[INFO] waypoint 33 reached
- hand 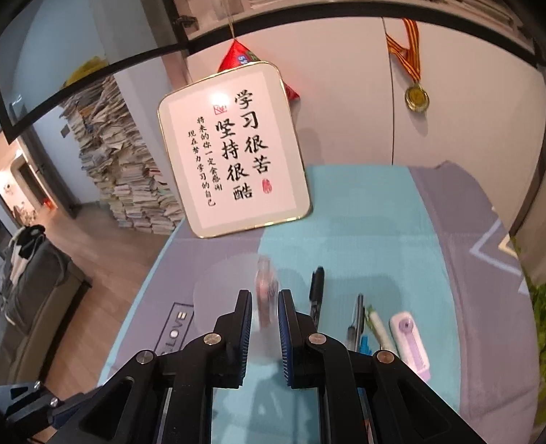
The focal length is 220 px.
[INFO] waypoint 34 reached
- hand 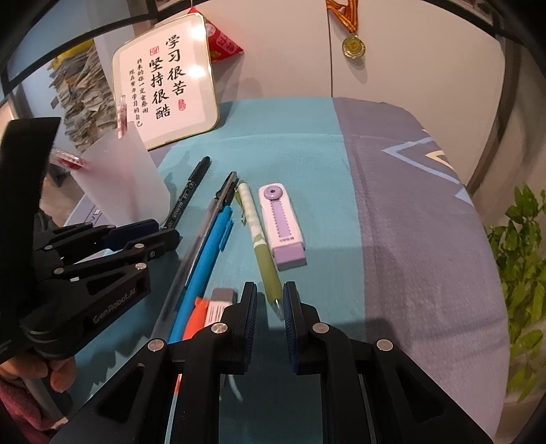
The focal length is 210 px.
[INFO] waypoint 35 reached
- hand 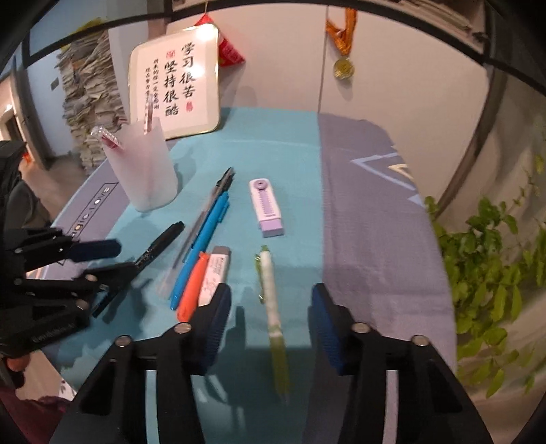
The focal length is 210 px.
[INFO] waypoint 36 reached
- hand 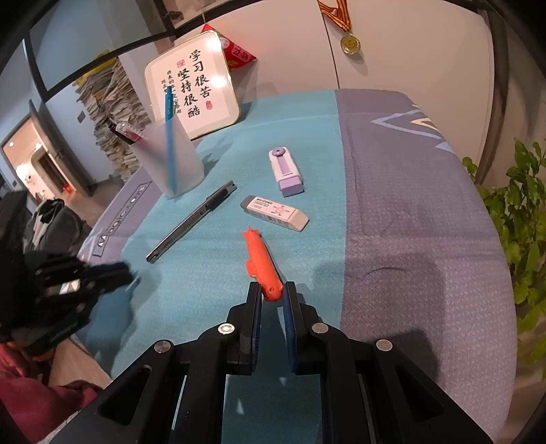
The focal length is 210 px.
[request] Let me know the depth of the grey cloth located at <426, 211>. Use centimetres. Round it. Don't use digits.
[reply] Fourteen centimetres.
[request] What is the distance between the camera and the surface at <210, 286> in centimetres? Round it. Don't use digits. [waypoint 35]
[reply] Sixteen centimetres.
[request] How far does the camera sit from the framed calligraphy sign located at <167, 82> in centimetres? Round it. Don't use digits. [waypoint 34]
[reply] Twenty-five centimetres.
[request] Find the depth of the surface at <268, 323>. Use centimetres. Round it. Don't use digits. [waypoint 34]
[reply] Twelve centimetres.
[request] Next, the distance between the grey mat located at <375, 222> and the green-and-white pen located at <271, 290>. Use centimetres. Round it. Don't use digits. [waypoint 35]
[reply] Fourteen centimetres.
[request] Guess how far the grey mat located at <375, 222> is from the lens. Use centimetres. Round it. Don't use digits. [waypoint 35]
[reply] Twenty-two centimetres.
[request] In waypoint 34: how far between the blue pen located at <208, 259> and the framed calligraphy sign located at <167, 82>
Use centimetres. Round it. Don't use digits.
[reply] Thirty-one centimetres.
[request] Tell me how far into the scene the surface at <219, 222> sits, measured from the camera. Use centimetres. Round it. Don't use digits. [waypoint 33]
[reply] Thirty-four centimetres.
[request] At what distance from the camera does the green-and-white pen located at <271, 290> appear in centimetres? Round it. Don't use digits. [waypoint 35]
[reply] Sixteen centimetres.
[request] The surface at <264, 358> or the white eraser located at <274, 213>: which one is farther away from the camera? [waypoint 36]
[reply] The white eraser located at <274, 213>.
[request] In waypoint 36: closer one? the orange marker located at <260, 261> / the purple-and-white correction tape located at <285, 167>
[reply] The orange marker.
